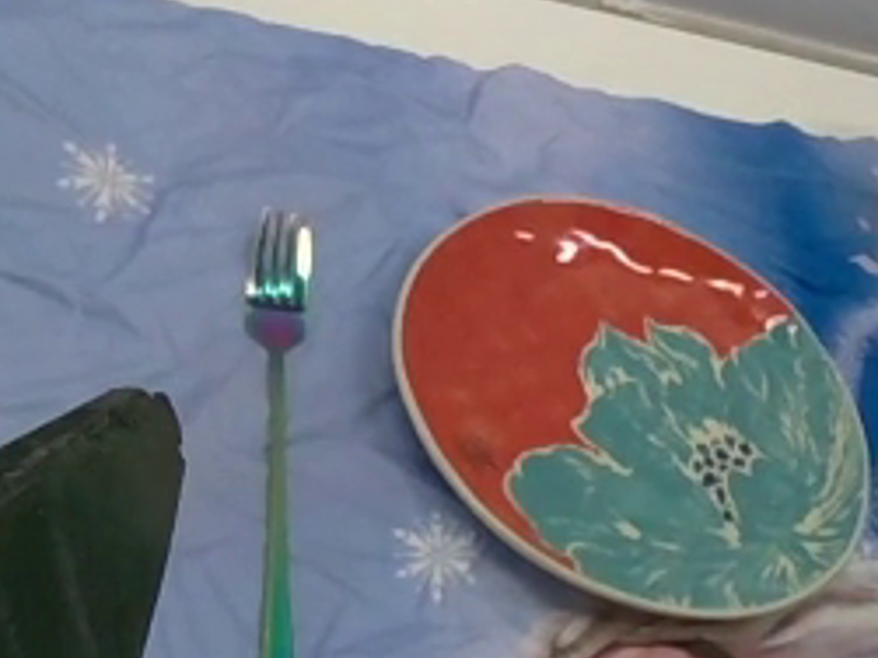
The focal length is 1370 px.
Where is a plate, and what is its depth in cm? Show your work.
Position in the image: (631, 404)
Edges: (415, 265), (855, 558)
Span in pixels = √((855 − 415)² + (558 − 265)²) = 529 px
True span ≈ 21.5 cm
Depth = focal length × true span ÷ span in pixels = 1370 × 21.5 ÷ 529 = 55.7 cm
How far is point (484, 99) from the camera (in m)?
0.69
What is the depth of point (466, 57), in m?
0.72
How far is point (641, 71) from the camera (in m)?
0.78
